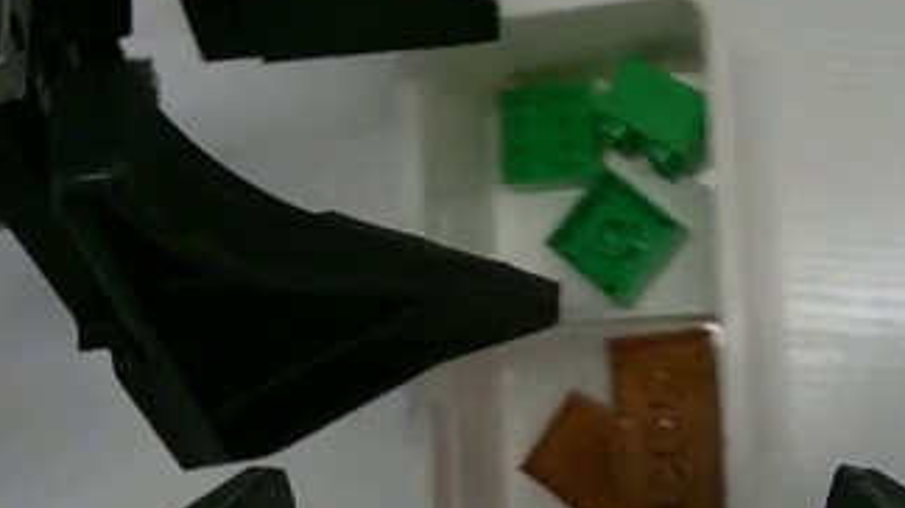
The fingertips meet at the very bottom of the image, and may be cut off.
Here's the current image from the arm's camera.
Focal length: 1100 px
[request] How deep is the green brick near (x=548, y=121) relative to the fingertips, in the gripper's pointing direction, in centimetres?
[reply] 20.2 centimetres
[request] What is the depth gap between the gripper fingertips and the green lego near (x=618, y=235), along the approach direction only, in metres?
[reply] 0.168 metres
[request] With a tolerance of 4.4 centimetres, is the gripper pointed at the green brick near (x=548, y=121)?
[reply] No
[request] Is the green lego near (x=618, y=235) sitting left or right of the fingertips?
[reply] Right
